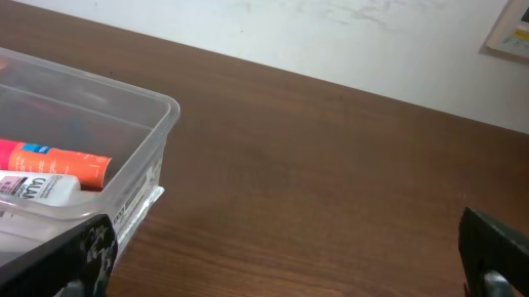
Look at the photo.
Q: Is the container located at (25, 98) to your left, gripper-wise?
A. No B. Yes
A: B
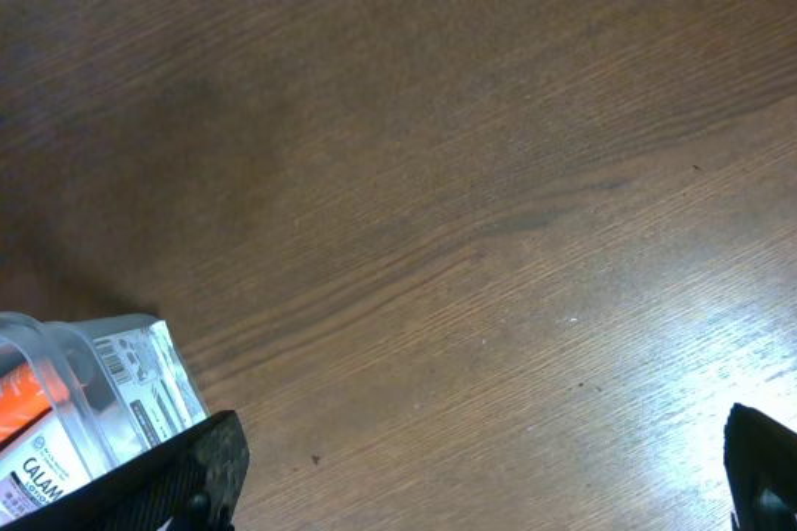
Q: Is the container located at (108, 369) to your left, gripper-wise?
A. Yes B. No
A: A
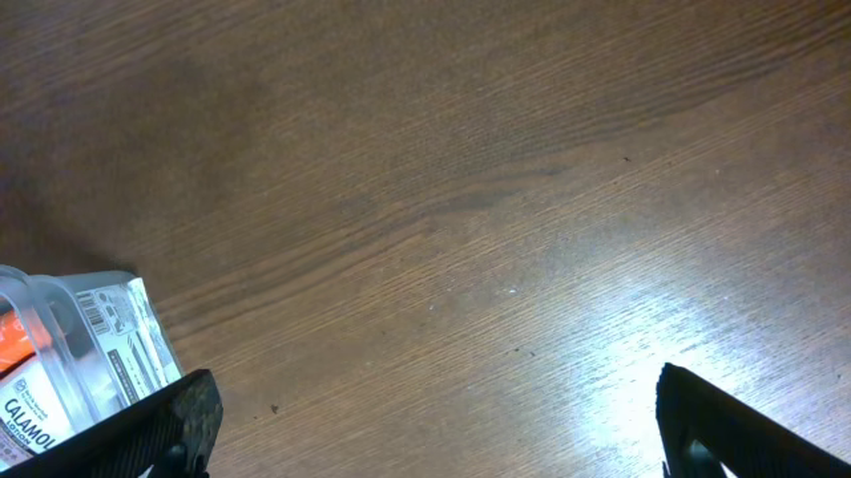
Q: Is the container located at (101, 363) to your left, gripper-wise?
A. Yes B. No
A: A
